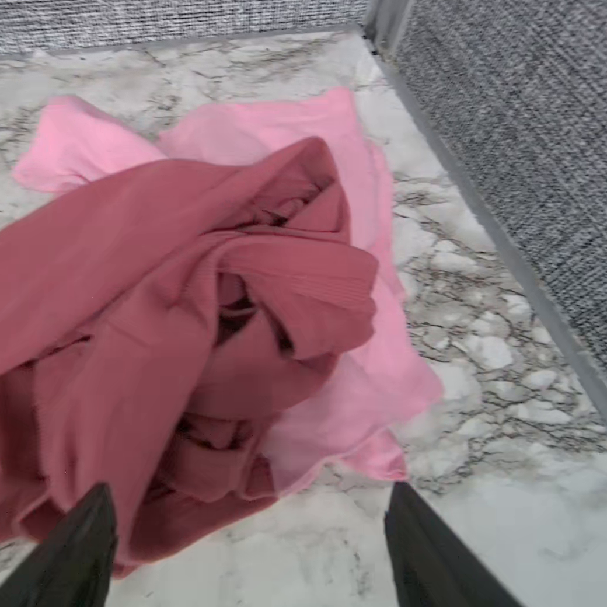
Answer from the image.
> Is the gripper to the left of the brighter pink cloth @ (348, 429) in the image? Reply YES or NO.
YES
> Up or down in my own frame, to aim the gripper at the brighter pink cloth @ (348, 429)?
down
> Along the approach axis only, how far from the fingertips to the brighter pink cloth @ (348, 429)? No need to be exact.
~7 cm
